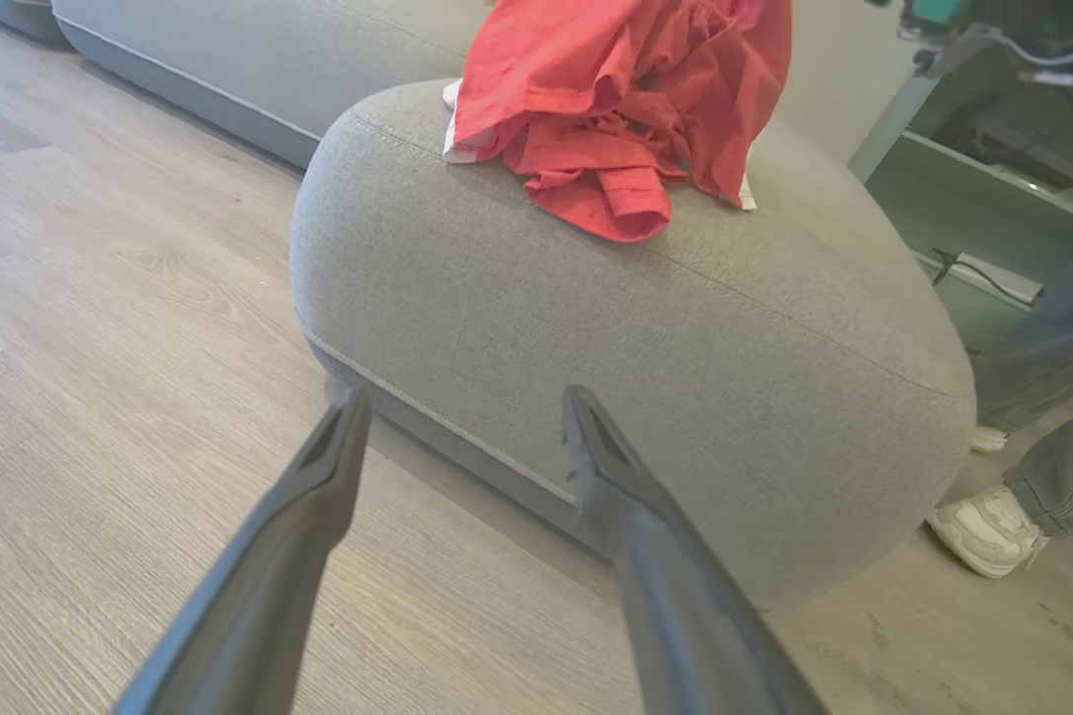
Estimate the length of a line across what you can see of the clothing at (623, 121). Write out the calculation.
True size ≈ 22.7 cm
Edges: (451, 121), (768, 121)
Size in the image = 768 − 451 = 317 px
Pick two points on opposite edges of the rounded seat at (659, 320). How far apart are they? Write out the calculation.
True size ≈ 54.7 cm
Edges: (303, 179), (965, 442)
Size in the image = √((965 − 303)² + (442 − 179)²) = 712 px
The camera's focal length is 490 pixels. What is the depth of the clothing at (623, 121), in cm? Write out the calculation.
Depth = focal length × true size / size in the image = 490 × 22.7 / 317 = 35.1 cm
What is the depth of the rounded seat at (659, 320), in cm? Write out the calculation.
Depth = focal length × true size / size in the image = 490 × 54.7 / 712 = 37.6 cm
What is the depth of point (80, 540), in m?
0.409
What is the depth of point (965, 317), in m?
1.340
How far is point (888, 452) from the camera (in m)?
0.305
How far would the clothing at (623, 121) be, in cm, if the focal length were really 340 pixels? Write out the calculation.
Depth = focal length × true size / size in the image = 340 × 22.7 / 317 = 24.3 cm
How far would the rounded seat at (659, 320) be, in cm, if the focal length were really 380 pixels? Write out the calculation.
Depth = focal length × true size / size in the image = 380 × 54.7 / 712 = 29.2 cm
